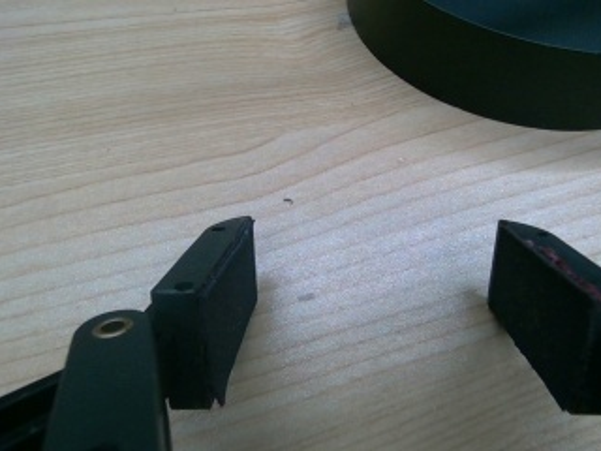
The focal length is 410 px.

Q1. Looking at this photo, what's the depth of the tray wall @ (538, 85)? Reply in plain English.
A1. The tray wall @ (538, 85) sits about 11.6 cm away.

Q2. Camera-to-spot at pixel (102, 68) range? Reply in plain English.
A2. 15.7 cm, roughly.

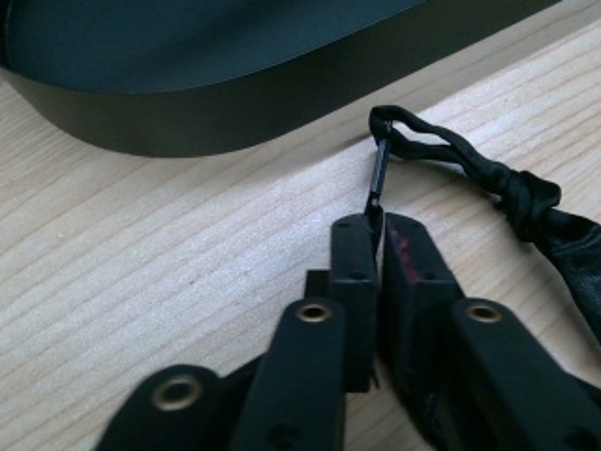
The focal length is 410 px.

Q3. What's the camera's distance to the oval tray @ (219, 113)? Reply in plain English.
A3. Maybe 11.4 cm.

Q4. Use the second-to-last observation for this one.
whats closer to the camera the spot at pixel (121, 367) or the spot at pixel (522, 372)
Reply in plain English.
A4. The spot at pixel (121, 367), by the look of it.

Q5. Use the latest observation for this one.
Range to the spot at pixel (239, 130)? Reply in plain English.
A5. I'd estimate 12.3 cm.

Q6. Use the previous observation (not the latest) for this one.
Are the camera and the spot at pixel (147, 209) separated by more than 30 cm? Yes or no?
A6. no

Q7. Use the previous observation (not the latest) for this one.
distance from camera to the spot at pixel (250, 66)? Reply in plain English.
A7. Around 15.3 cm.

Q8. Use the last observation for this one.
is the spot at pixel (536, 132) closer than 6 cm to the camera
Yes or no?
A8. no

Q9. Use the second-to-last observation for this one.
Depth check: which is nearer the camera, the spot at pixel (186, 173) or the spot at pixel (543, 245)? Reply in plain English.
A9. The spot at pixel (543, 245), I think.

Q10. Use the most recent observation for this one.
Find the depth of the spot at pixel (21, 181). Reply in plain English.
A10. 13.5 cm or so.

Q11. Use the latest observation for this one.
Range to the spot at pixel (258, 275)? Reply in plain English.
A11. That's 11.5 cm.

